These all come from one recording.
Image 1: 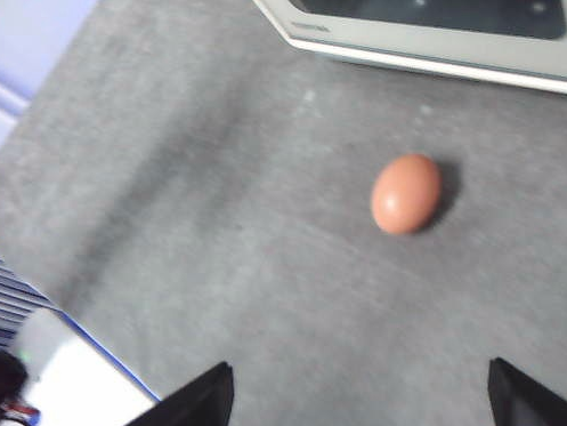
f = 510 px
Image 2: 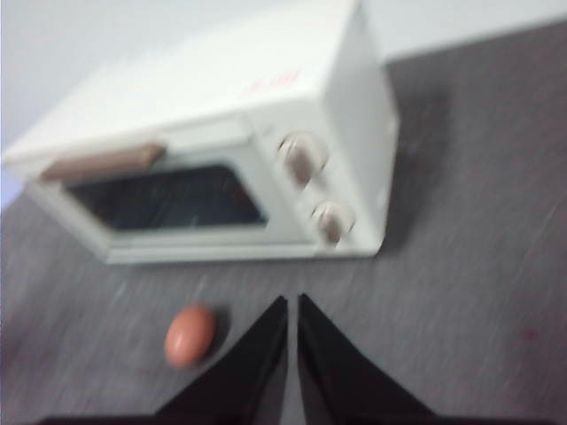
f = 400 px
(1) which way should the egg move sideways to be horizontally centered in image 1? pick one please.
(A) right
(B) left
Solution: B
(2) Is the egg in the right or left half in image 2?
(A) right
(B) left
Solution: B
